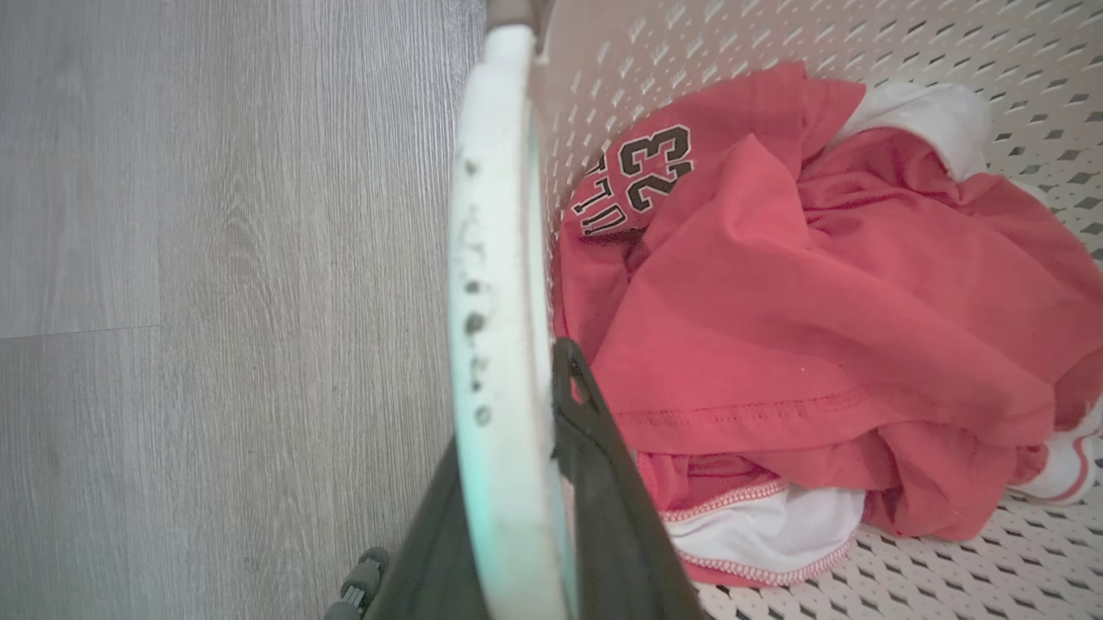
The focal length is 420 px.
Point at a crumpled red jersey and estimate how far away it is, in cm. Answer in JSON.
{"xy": [819, 283], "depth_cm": 12.5}
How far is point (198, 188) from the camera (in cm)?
36.1
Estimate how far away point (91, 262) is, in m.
0.349
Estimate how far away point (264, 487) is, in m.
0.347
